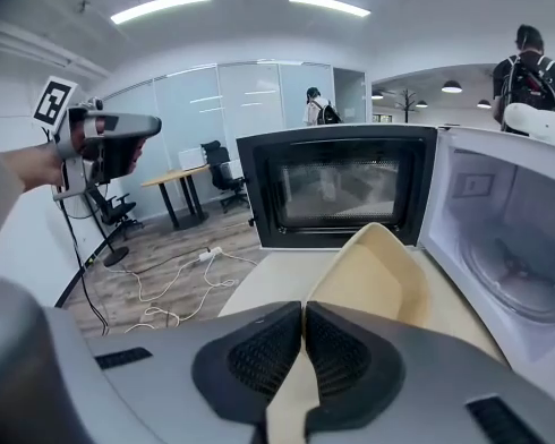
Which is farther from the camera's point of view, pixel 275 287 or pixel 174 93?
pixel 174 93

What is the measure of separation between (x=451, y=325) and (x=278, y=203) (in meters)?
0.373

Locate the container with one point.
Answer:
[383,269]

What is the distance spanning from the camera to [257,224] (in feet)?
1.234

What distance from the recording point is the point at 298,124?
3.146 meters

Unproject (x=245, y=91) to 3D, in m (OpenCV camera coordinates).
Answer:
(-0.660, -2.354, 2.677)

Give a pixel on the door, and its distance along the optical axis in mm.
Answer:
(336,185), 301 mm

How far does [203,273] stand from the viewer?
1514mm

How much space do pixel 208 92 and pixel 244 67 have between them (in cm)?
77.9

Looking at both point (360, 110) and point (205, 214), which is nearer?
point (205, 214)

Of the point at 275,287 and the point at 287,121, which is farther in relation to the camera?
the point at 287,121

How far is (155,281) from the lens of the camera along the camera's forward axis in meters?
1.483

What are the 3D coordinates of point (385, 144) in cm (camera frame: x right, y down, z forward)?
(17.4, -12.9, 23.1)

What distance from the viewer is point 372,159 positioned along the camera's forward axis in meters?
0.254

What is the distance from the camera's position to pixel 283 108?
2954 mm

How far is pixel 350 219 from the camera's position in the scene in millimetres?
327

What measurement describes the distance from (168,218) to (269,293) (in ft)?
10.615

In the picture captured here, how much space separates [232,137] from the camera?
296.4cm

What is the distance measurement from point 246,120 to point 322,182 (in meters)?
3.223
